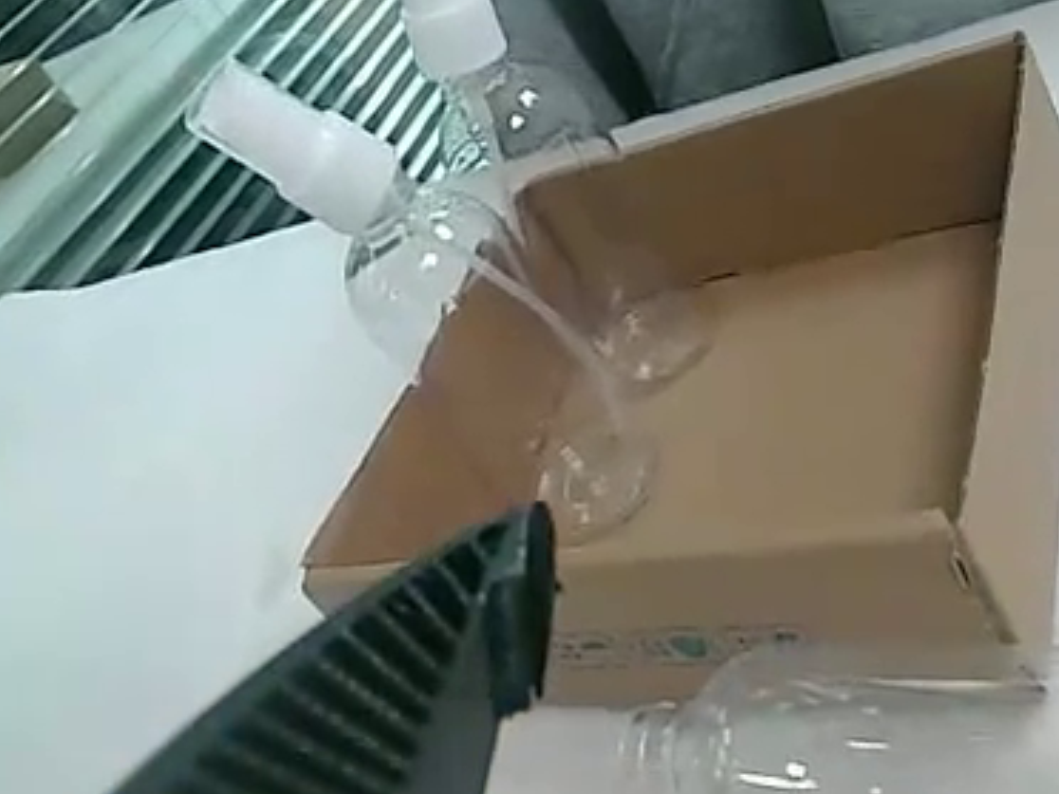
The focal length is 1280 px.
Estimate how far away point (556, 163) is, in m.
0.328
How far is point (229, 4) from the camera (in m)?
1.026
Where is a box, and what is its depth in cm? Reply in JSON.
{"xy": [872, 214], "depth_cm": 35.0}
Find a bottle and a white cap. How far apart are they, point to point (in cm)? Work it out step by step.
Bottle: pixel (422, 240), depth ≈ 28.7 cm
White cap: pixel (448, 12), depth ≈ 30.3 cm
Difference in the image plane ≈ 5.5 cm
Depth difference = 30.3 − 28.7 = 1.6 cm
Total distance = √(difference in the image plane² + depth difference²) = √(5.5² + 1.6²) = 5.7 cm
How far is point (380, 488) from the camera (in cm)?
31.1
